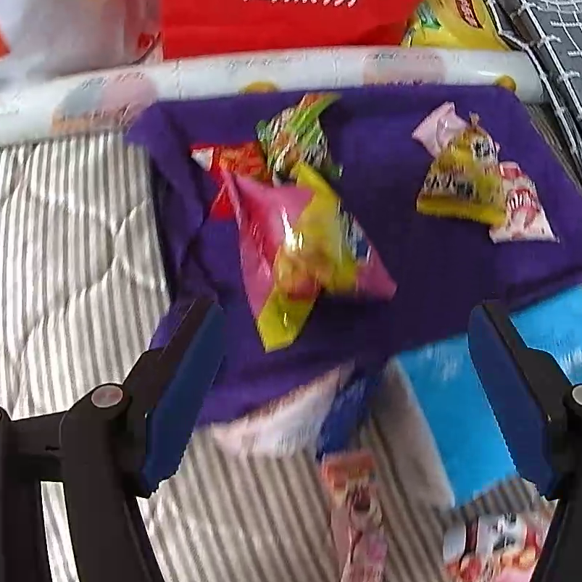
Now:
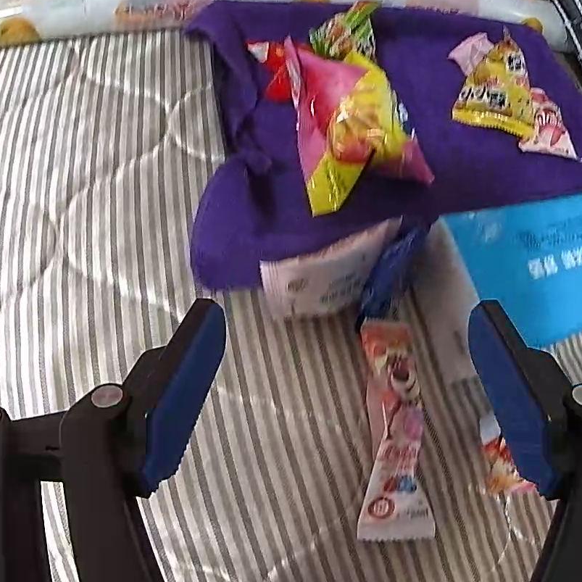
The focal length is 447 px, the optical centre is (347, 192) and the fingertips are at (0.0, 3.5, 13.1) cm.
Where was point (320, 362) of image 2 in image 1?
[284, 492]
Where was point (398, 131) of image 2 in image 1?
[349, 264]
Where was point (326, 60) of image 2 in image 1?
[268, 185]
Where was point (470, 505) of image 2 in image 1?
out of view
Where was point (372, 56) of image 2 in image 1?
[324, 160]
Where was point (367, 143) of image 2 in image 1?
[315, 281]
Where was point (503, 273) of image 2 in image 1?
[460, 415]
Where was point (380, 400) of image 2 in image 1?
[343, 528]
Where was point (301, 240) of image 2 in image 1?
[251, 393]
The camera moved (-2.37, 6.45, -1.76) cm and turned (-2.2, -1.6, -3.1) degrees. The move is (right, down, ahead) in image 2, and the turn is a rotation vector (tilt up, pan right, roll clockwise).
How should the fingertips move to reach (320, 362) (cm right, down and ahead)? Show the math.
Same point in image 1: (284, 492)
Lens distortion: too large to triangulate
Estimated depth ≈ 23.1 cm
Right of the camera ≈ -1.5 cm
Down from the camera ≈ 9.3 cm
From the fingertips = (right, down, depth) - fingertips = (-1.5, 9.3, 23.1) - (0.0, 3.5, 13.1) = (-1.5, 5.8, 10.0) cm
Between the fingers? no
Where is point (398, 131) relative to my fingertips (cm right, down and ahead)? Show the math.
Same point in image 1: (349, 264)
Lens distortion: small
Without the rotation = (349, 264) rotated by (2.2, 1.6, 3.1) degrees = (358, 247)
Parallax in y = 247 - 131 = 116 px
Pixels from centre = 247 - 192 = 55 px
Depth = (focal length × move down - pixels from centre × move ahead) / parallax = (447 × 6.45 - 55 × (-1.76)) / 116 = (2883.15 - (-96.8)) / 116 = 2979.95 / 116 = 25.7 cm
Right of the camera = (x - centre x) × depth / focal length = (398 - 347) × 25.7 / 447 = 2.9 cm
Down from the camera = (y - centre y) × depth / focal length = (131 - 192) × 25.7 / 447 = -3.5 cm
From the fingertips = (right, down, depth) - fingertips = (2.9, -3.5, 25.7) - (0.0, 3.5, 13.1) = (2.9, -7.0, 12.6) cm
Between the fingers? no
